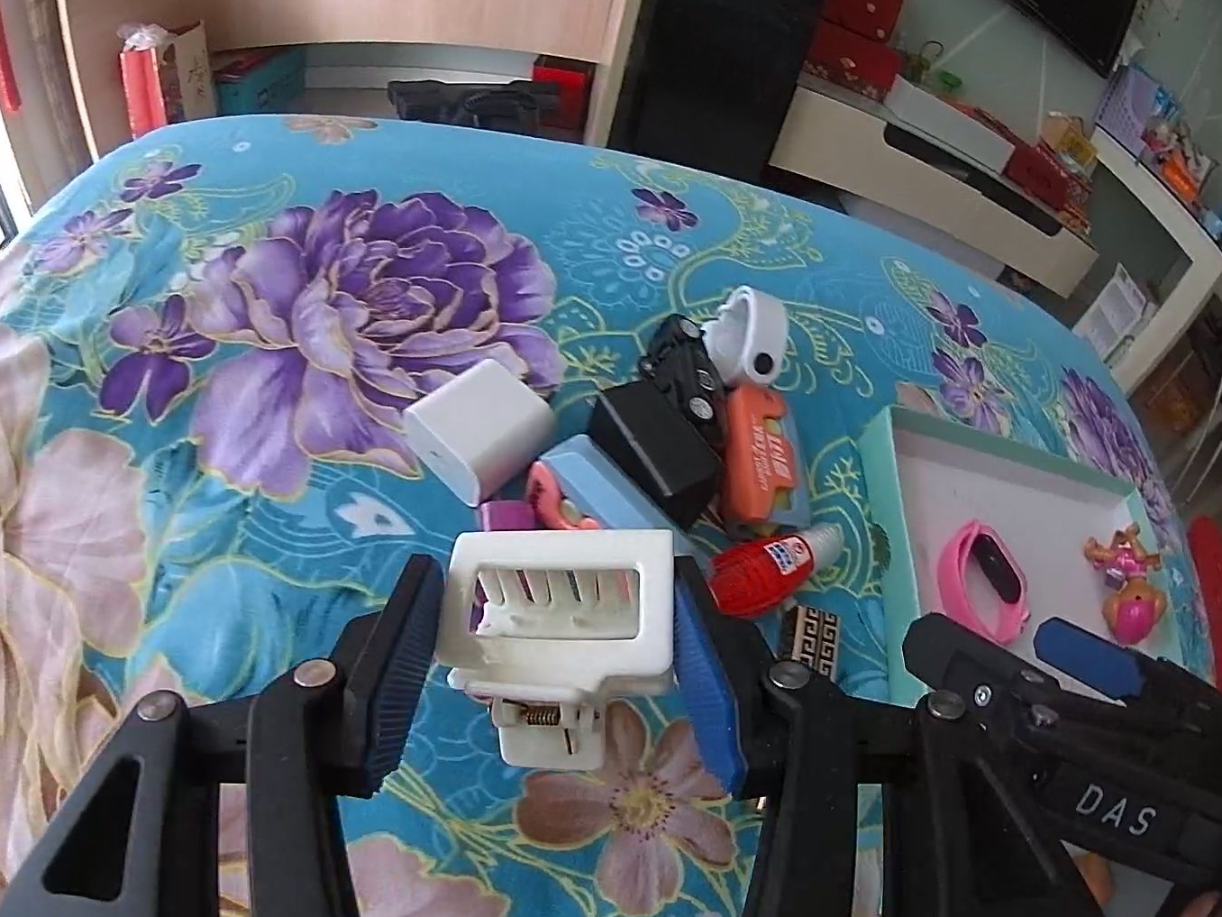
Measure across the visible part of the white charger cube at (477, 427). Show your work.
Actual span ≈ 4.4 cm
Endpoints: (438, 388), (521, 471)
Span in pixels = √((521 − 438)² + (471 − 388)²) = 117 px
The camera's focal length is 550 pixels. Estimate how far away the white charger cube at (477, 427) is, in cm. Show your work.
Distance = focal length × actual span / span in pixels = 550 × 4.4 / 117 = 20.7 cm
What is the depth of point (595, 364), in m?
0.256
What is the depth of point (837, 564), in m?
0.213
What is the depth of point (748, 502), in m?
0.206
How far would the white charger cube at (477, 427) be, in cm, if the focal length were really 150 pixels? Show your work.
Distance = focal length × actual span / span in pixels = 150 × 4.4 / 117 = 5.6 cm
